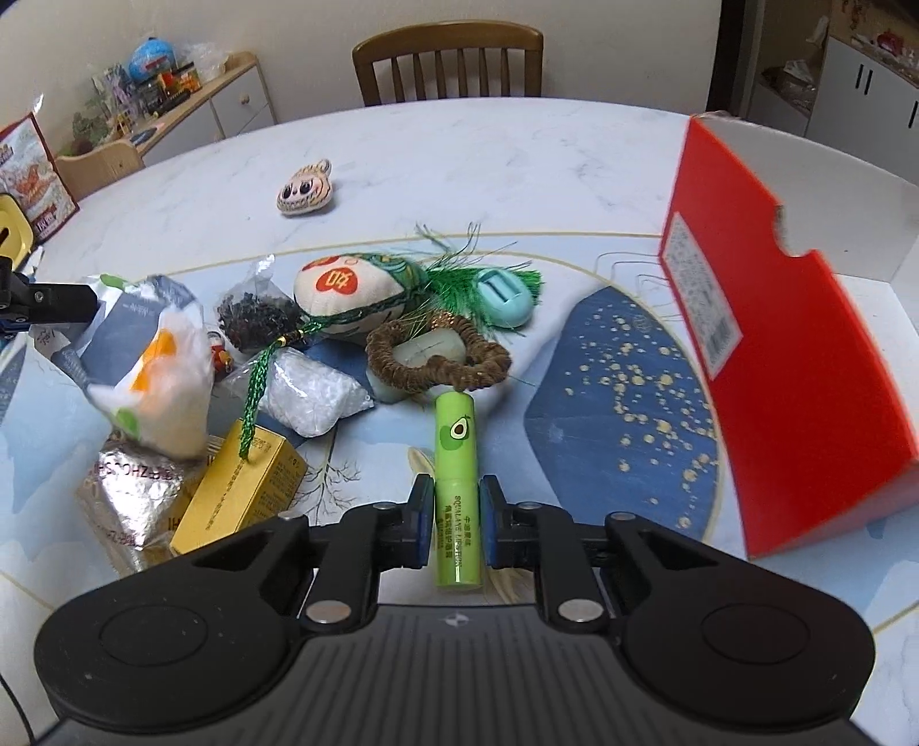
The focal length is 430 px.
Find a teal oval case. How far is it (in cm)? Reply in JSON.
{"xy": [506, 296], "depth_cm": 23.6}
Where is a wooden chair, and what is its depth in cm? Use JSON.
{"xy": [448, 37], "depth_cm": 77.6}
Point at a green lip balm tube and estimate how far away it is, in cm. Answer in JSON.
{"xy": [455, 488], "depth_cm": 13.4}
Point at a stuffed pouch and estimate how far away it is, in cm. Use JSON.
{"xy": [351, 293], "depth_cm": 21.1}
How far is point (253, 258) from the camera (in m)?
0.31
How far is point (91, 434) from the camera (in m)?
0.23
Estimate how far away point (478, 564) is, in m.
0.12
